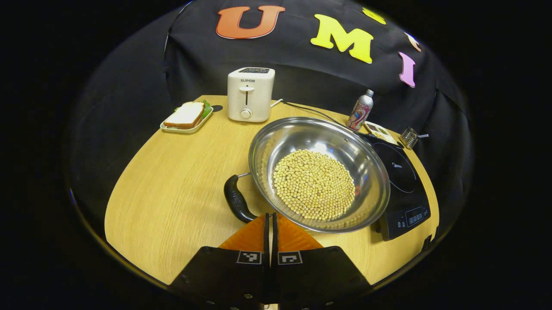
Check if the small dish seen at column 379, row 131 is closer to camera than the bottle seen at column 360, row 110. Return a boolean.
False
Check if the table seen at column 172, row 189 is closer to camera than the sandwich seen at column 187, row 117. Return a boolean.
True
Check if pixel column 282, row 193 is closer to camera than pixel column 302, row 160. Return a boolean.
True
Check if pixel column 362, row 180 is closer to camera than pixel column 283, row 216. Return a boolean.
False
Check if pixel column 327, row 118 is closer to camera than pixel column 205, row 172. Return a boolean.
False
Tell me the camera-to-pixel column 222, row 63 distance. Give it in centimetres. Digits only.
44.0
